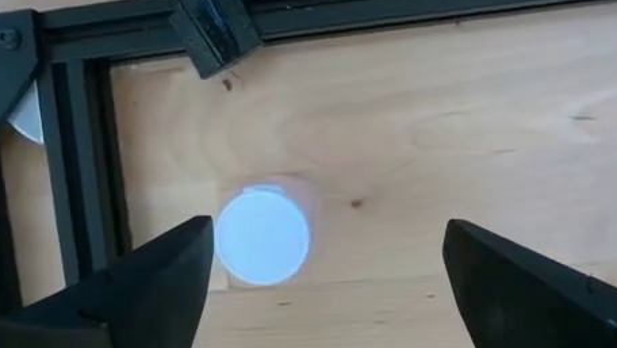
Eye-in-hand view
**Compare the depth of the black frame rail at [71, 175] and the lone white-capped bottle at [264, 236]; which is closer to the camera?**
The lone white-capped bottle.

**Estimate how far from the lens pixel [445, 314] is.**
About 18.0cm.

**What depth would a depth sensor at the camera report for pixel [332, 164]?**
About 17.5cm.

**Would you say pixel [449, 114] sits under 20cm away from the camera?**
Yes.

